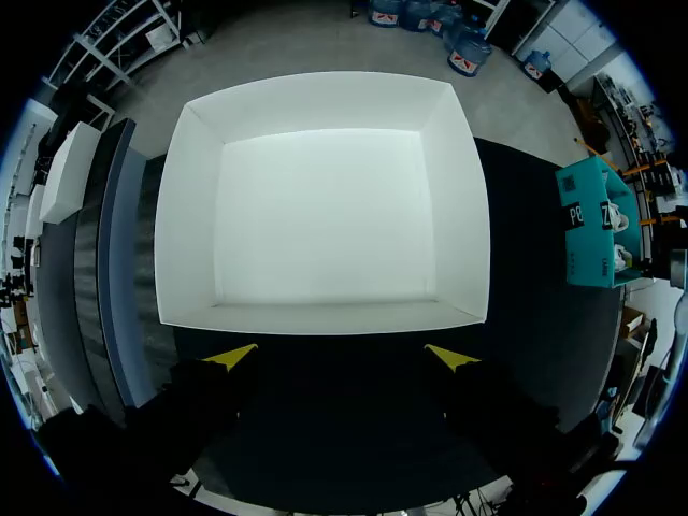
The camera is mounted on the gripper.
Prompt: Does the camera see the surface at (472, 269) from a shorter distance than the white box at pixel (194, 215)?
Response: yep

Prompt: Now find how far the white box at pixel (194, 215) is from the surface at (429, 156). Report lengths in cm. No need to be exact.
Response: Roughly 38 centimeters.

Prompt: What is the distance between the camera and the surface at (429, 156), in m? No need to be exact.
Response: The surface at (429, 156) sits about 0.33 meters away.

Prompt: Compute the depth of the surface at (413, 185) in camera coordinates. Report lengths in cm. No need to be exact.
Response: It's roughly 35 centimeters from the lens.

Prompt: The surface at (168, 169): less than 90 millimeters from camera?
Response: nope

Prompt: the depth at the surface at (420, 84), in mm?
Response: Depth: 220 millimeters.

